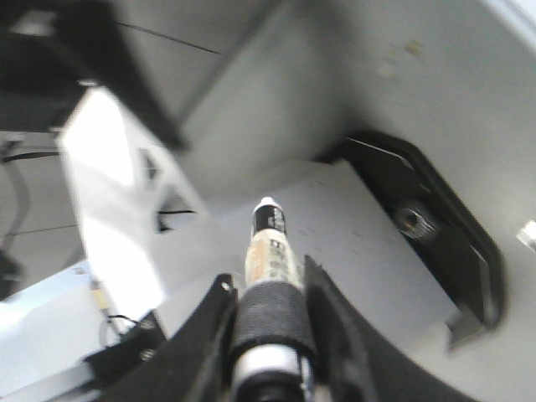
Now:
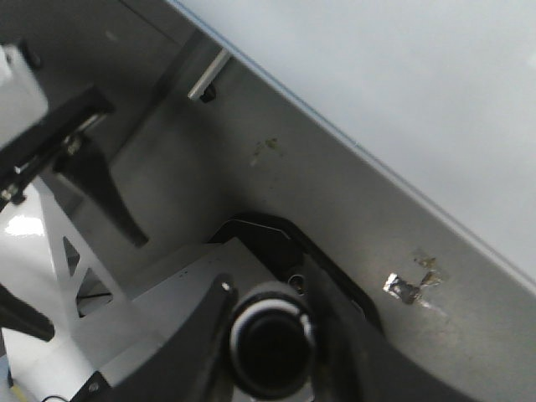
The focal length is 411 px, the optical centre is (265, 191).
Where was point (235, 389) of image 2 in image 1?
on the gripper
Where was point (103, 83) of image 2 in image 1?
out of view
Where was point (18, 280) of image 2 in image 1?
[96, 187]
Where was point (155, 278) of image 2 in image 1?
[249, 197]
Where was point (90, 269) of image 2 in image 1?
[172, 185]
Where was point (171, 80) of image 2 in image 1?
out of view
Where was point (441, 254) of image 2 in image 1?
out of view
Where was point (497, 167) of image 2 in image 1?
out of view
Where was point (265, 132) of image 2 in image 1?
[405, 33]
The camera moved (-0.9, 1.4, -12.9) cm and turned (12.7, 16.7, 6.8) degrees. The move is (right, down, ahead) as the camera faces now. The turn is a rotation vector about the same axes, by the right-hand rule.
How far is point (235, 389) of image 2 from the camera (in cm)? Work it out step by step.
In image 1: it moves with the camera, so can't triangulate
Depth by eye ≈ 6.3 cm
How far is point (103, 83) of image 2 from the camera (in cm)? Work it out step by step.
In image 1: out of view, so can't triangulate
Depth by eye ≈ 106.6 cm
